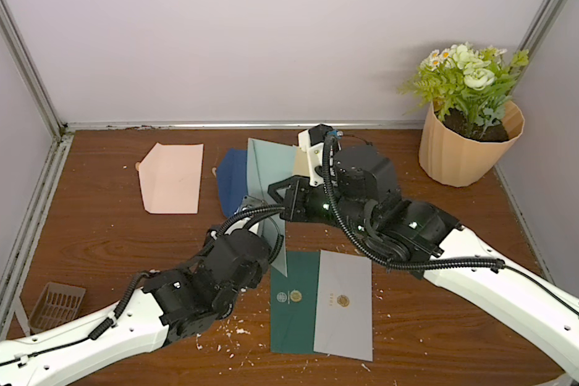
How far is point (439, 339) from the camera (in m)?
0.867
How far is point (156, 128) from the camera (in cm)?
127.1
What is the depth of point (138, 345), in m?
0.517
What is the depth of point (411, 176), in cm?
112.7
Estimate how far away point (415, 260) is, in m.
0.519
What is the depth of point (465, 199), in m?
1.083
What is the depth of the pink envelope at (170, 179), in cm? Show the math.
Edge pixels: (139, 179), (201, 179)
Real size ≈ 15.4 cm
Size in pixels = 201 − 139 = 62 px
Focal length ≈ 450 px
Distance from the camera = focal length × real size / size in pixels = 450 × 15.4 / 62 = 111.8 cm
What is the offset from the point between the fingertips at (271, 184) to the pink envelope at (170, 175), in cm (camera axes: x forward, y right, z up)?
39.5, -23.0, 0.7
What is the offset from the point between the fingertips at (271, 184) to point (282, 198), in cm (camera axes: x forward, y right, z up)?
-3.5, 1.4, -2.1
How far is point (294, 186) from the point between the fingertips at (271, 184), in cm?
10.2
